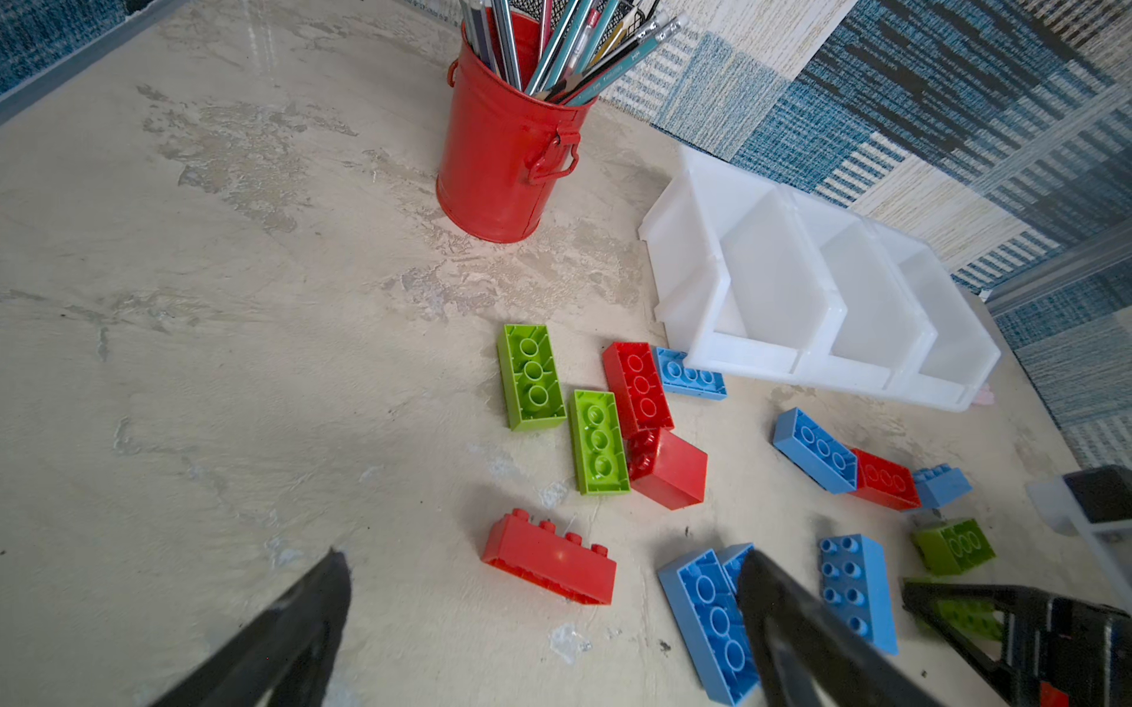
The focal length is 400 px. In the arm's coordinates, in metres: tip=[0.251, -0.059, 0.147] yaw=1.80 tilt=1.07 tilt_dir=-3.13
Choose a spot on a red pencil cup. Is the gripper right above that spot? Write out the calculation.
Red pencil cup: pixel (513, 138)
Spot straight below the gripper: (441, 593)
Offset right in the picture: about 0.000 m
Offset up in the picture: about 0.228 m
Picture right, in the arm's axes = (cos(yaw), sin(yaw)) = (cos(1.80), sin(1.80)) = (-0.227, 0.974)
Picture up, in the arm's axes = (-sin(yaw), cos(yaw)) = (-0.974, -0.227)
Move = offset right * picture right + offset up * picture up = 0.000 * (-0.227, 0.974) + 0.228 * (-0.974, -0.227) = (-0.222, -0.052) m
Target = tip + move = (0.251, -0.059) + (-0.222, -0.052) = (0.029, -0.111) m
Distance to move = sqrt((-0.222)^2 + (-0.052)^2) = 0.228 m
Lined up (within 0.02 m)? 0.228 >= 0.02, so no
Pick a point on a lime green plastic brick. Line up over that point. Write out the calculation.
Lime green plastic brick: pixel (595, 430)
Spot straight below the gripper: (441, 593)
Offset right in the picture: about 0.087 m
Offset up in the picture: about 0.087 m
Picture right, in the arm's axes = (cos(yaw), sin(yaw)) = (cos(1.80), sin(1.80)) = (-0.227, 0.974)
Picture up, in the arm's axes = (-sin(yaw), cos(yaw)) = (-0.974, -0.227)
Move = offset right * picture right + offset up * picture up = 0.087 * (-0.227, 0.974) + 0.087 * (-0.974, -0.227) = (-0.104, 0.065) m
Target = tip + move = (0.251, -0.059) + (-0.104, 0.065) = (0.147, 0.006) m
Distance to move = sqrt((-0.104)^2 + 0.065^2) = 0.123 m
Already lined up (within 0.02 m)? 0.123 >= 0.02, so no
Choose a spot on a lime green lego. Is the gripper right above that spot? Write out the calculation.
Lime green lego: pixel (953, 546)
Spot straight below the gripper: (441, 593)
Offset right in the picture: about 0.414 m
Offset up in the picture: about 0.032 m
Picture right, in the arm's axes = (cos(yaw), sin(yaw)) = (cos(1.80), sin(1.80)) = (-0.227, 0.974)
Picture up, in the arm's axes = (-sin(yaw), cos(yaw)) = (-0.974, -0.227)
Move = offset right * picture right + offset up * picture up = 0.414 * (-0.227, 0.974) + 0.032 * (-0.974, -0.227) = (-0.125, 0.396) m
Target = tip + move = (0.251, -0.059) + (-0.125, 0.396) = (0.126, 0.337) m
Distance to move = sqrt((-0.125)^2 + 0.396^2) = 0.415 m
Lined up (within 0.02 m)? 0.415 >= 0.02, so no
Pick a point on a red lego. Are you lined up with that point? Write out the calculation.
Red lego: pixel (631, 364)
Spot straight below the gripper: (441, 593)
Offset right in the picture: about 0.119 m
Offset up in the picture: about 0.139 m
Picture right, in the arm's axes = (cos(yaw), sin(yaw)) = (cos(1.80), sin(1.80)) = (-0.227, 0.974)
Picture up, in the arm's axes = (-sin(yaw), cos(yaw)) = (-0.974, -0.227)
Move = offset right * picture right + offset up * picture up = 0.119 * (-0.227, 0.974) + 0.139 * (-0.974, -0.227) = (-0.162, 0.084) m
Target = tip + move = (0.251, -0.059) + (-0.162, 0.084) = (0.089, 0.025) m
Distance to move = sqrt((-0.162)^2 + 0.084^2) = 0.182 m
Lined up (within 0.02 m)? 0.182 >= 0.02, so no
